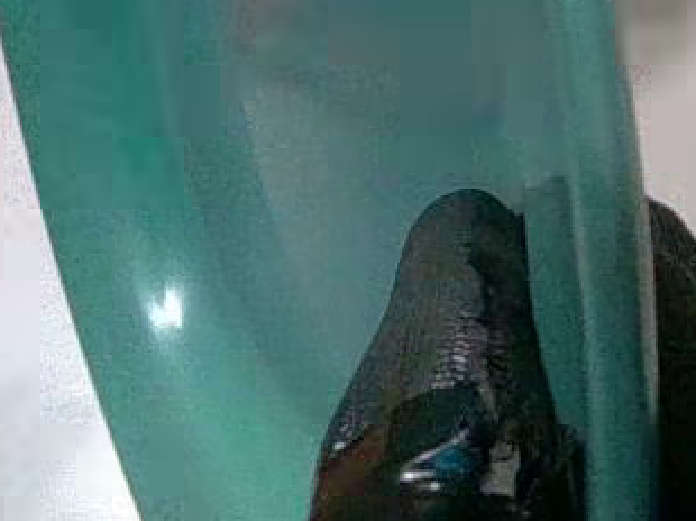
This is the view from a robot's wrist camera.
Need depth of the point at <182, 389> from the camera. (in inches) That's 8.4 in.
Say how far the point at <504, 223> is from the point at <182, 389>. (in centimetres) The distance is about 14.6 cm.
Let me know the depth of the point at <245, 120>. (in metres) 0.188 m or so.
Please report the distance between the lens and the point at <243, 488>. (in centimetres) Looks like 20.0 cm.
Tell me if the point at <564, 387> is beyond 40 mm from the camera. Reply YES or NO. YES.
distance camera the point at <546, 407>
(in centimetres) Somewhere near 6.4 cm.
